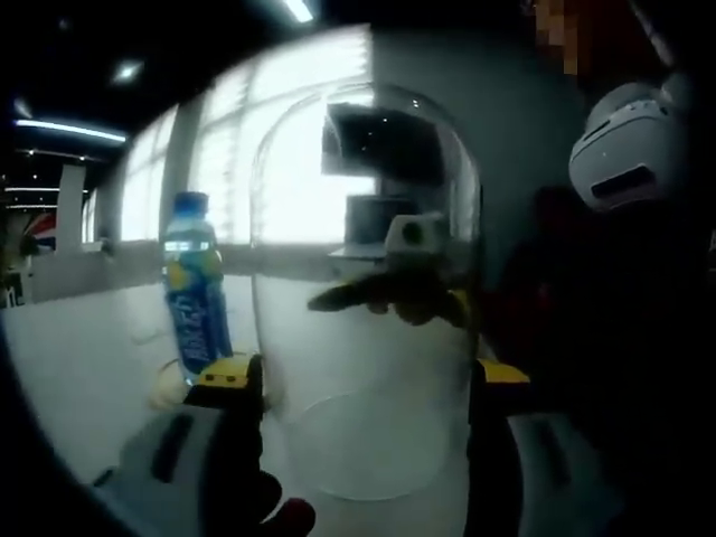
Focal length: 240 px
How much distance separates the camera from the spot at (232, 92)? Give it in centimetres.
163.5
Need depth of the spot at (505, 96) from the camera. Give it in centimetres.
102.8
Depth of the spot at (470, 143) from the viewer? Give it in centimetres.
111.9
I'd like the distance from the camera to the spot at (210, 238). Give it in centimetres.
19.3
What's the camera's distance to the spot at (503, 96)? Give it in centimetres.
103.0
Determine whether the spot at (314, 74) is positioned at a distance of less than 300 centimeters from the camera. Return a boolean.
true
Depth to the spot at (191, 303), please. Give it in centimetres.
17.5
